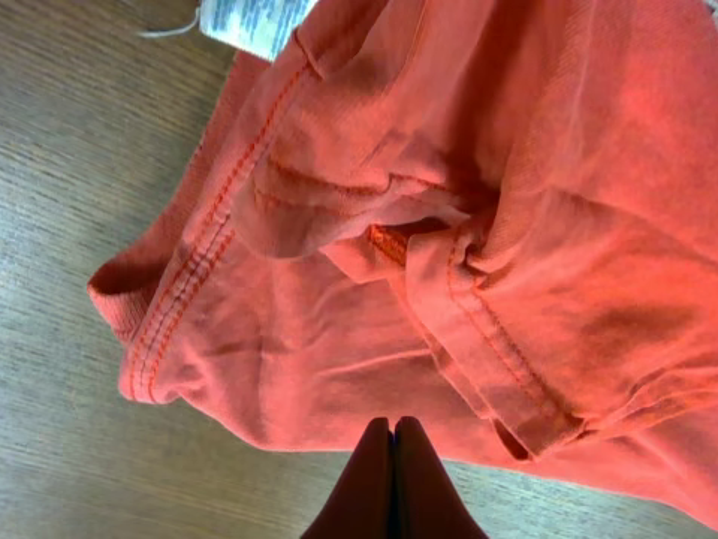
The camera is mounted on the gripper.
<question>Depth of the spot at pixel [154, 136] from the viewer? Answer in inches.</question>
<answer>Roughly 5.6 inches.</answer>
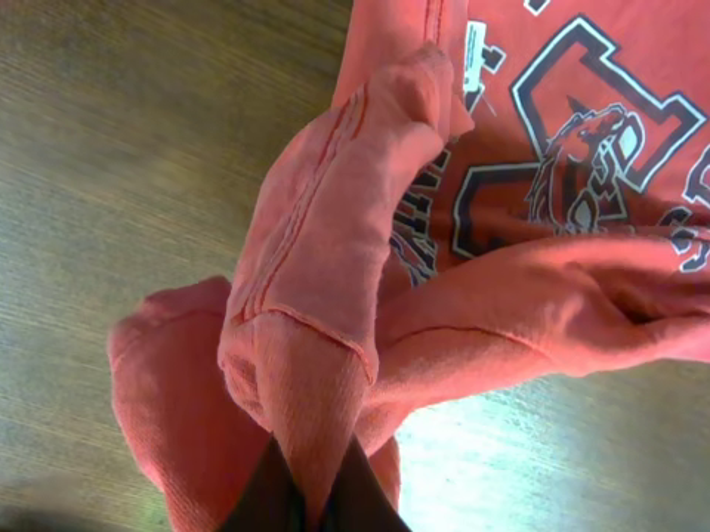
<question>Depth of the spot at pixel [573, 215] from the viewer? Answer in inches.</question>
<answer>Roughly 10.9 inches.</answer>
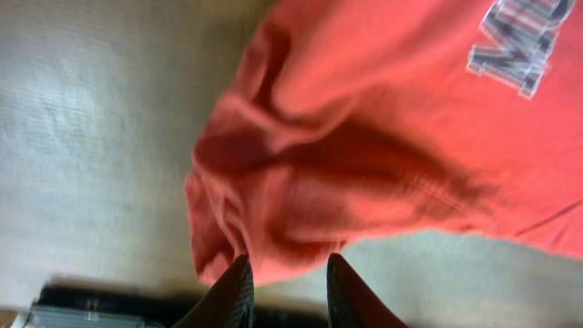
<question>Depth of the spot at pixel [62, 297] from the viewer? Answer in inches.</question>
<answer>Roughly 10.9 inches.</answer>
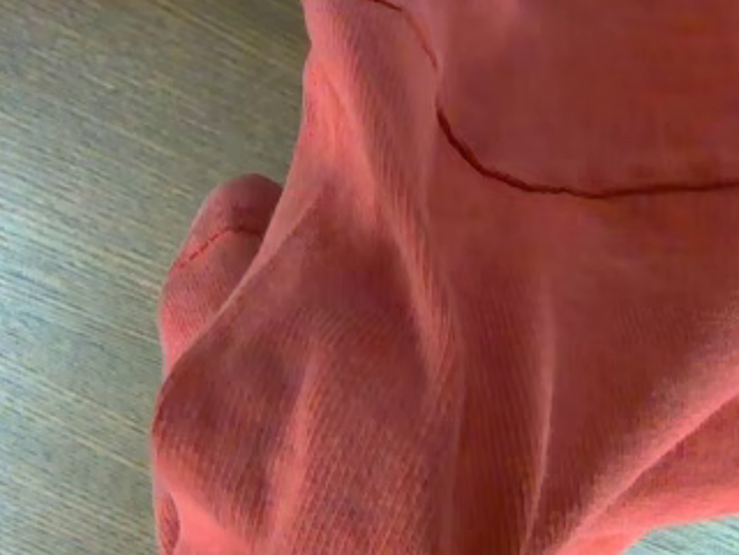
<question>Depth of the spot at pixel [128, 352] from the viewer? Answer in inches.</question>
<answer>Roughly 9.4 inches.</answer>
